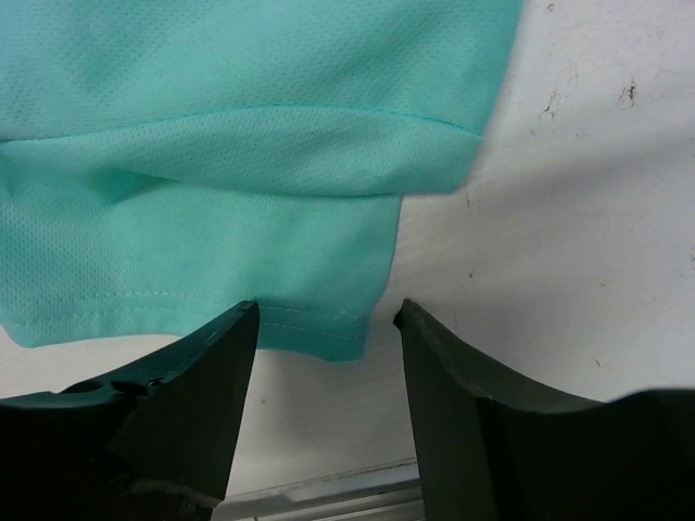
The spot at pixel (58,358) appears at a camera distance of 0.17 m.
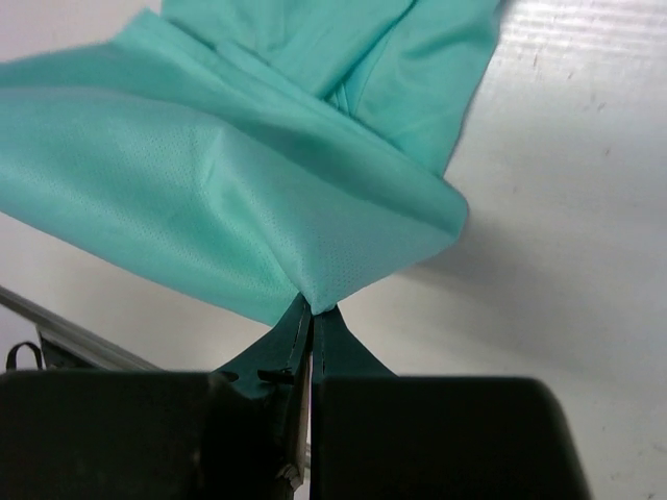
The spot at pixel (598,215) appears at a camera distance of 0.22 m.
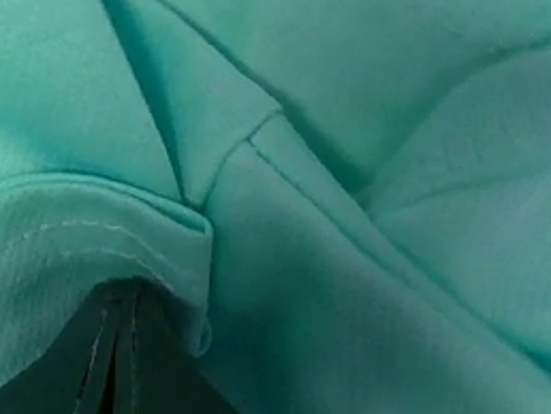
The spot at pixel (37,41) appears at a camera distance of 0.12 m.
